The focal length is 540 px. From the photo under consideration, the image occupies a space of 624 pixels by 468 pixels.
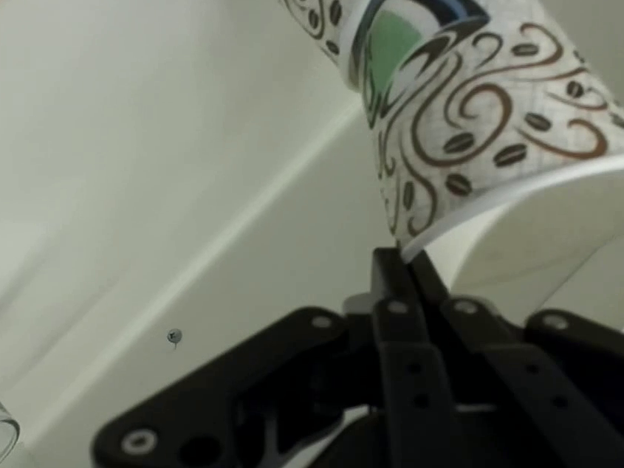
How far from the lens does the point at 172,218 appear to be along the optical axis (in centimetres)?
41.2

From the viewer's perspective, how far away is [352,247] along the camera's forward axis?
1.541 ft

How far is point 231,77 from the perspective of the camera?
34.3 cm

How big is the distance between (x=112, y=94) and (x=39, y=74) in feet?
0.144

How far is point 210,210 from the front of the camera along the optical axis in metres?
0.446

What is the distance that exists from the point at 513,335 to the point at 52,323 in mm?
362

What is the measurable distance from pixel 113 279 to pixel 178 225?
64 mm

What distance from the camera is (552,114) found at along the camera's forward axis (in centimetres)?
13.6

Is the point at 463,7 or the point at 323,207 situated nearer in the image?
the point at 463,7

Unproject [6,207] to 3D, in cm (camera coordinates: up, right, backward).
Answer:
(1.4, -16.1, -28.2)

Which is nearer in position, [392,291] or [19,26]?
[392,291]

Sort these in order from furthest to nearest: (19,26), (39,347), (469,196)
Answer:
(39,347) > (19,26) > (469,196)

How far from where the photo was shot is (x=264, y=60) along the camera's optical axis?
357mm

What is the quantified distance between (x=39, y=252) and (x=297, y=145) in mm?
232

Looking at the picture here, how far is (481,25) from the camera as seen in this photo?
15.3 centimetres

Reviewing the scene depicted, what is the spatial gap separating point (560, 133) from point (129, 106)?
0.765 ft

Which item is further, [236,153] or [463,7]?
[236,153]

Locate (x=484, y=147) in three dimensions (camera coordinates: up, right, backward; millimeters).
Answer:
(22, 43, -137)

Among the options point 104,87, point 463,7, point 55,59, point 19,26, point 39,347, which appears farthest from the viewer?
point 39,347

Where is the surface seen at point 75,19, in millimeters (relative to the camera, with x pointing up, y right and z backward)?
(94, -104, -235)

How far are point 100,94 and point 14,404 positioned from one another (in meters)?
0.291

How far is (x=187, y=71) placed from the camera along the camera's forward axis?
309 mm

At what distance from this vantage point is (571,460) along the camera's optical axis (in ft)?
0.247
